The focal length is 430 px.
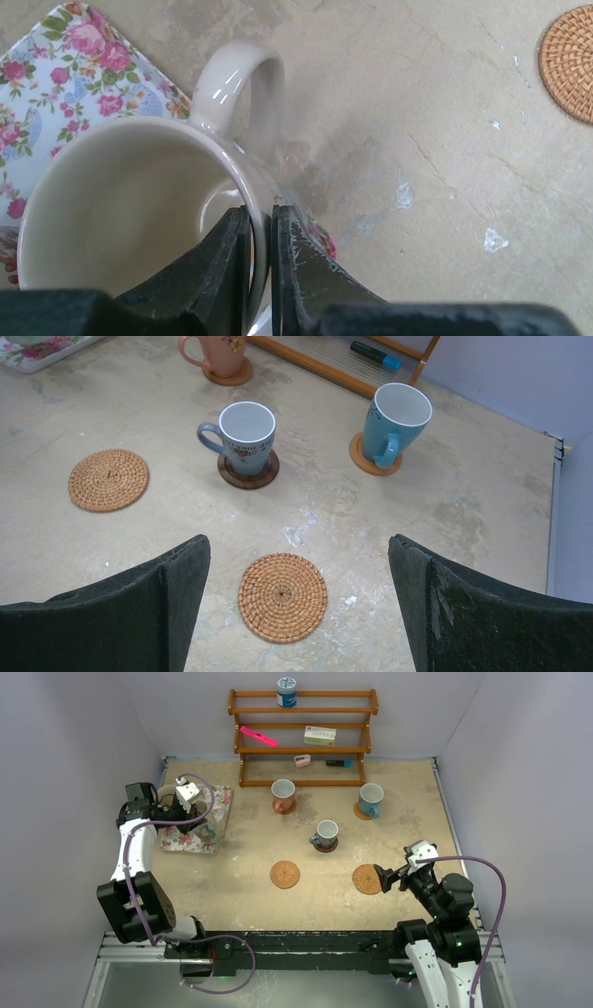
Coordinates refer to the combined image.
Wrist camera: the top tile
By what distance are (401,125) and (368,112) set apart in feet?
0.088

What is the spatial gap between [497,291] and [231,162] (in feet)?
0.811

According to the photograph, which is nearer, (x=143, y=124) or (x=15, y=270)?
(x=143, y=124)

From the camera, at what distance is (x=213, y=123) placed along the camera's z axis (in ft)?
0.497

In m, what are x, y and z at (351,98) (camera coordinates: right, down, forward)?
(0.041, -0.053, 0.323)

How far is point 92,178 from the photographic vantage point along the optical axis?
161 millimetres

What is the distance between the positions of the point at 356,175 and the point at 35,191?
21.7 cm

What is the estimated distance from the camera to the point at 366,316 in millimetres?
33

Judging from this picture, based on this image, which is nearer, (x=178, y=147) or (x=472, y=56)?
(x=178, y=147)

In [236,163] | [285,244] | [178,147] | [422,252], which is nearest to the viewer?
[285,244]

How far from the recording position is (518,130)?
1.037 ft

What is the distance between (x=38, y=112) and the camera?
1.060 ft

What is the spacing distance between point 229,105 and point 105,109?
0.693 feet

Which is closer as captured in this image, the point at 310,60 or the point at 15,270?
the point at 15,270

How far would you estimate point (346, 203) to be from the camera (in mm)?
312

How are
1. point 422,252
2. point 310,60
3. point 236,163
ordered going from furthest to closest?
point 310,60 > point 422,252 > point 236,163

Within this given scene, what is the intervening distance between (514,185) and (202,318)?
0.987ft

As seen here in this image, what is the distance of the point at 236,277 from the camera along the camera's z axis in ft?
0.341

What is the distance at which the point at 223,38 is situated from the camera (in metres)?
0.332

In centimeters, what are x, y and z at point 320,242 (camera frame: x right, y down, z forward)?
(1.6, 5.2, 30.0)

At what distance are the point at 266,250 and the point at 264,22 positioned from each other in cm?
25.0

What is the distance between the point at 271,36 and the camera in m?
0.331

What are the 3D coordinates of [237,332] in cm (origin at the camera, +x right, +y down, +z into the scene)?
(-1.5, 4.1, 10.9)
